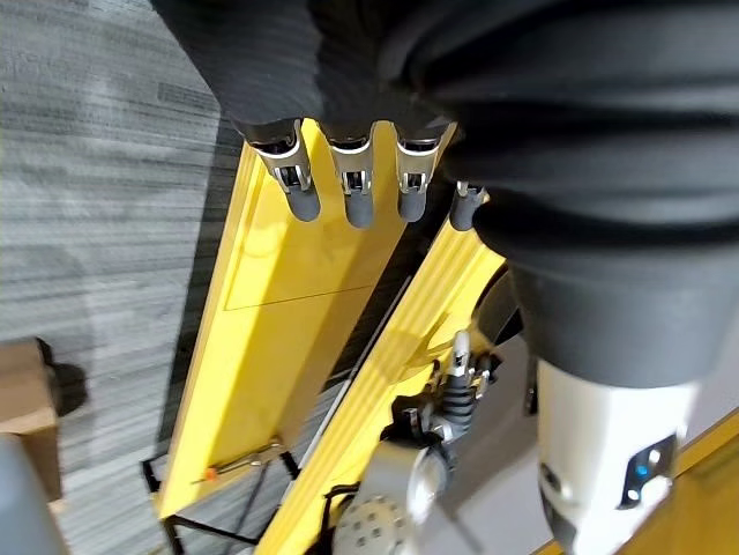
<question>Estimate the distance between the camera and the spot at pixel <400, 315>. In mm, please. Just the number.</question>
<answer>419</answer>
<question>Estimate the distance between the camera and the spot at pixel <373, 479>. In mm, please. Just the number.</question>
<answer>283</answer>
<question>Estimate the distance between the camera and the spot at pixel <38, 363>. In mm, please. Just the number.</question>
<answer>699</answer>
<question>Estimate the distance between the camera and the spot at pixel <44, 97>. In mm, please. Just the number.</question>
<answer>529</answer>
